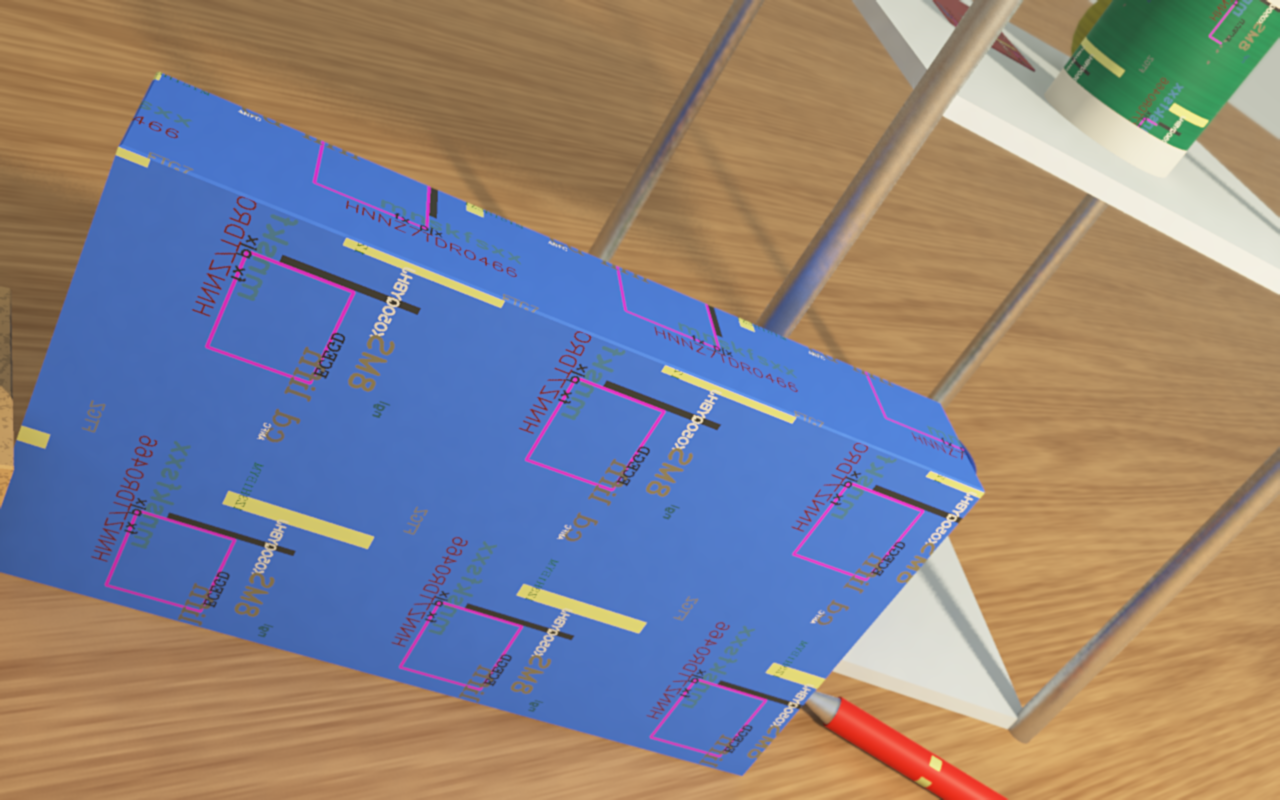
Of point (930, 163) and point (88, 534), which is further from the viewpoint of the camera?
point (930, 163)

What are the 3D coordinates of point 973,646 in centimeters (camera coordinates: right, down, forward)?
(19.6, 14.5, 76.2)

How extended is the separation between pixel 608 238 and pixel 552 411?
0.37 meters

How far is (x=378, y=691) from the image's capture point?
0.52 m

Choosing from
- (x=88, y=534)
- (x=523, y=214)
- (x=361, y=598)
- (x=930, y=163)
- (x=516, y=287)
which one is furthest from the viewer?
(x=930, y=163)

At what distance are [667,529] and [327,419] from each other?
13.5 centimetres

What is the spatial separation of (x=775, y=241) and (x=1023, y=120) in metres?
0.62

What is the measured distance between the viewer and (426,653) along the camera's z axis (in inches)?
20.49

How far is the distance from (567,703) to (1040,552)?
500mm

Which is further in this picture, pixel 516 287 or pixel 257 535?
pixel 257 535

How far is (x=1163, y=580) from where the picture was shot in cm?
66.7

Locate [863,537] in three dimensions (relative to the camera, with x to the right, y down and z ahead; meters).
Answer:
(0.088, 0.054, 0.509)

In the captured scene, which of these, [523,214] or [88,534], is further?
[523,214]

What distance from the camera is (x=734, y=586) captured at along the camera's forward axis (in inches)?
20.36

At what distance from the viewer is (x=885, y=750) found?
63.9cm

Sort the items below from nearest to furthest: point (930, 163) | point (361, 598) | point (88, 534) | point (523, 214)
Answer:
point (88, 534), point (361, 598), point (523, 214), point (930, 163)

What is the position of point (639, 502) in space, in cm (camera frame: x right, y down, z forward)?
(0.0, 3.8, 48.6)

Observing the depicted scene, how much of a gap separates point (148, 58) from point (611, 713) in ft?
1.79

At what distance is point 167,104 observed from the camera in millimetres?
416

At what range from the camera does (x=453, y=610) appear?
50.8cm

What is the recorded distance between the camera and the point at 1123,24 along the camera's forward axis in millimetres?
574

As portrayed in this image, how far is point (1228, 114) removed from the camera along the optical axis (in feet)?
13.90

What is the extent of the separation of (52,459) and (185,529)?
0.05 m
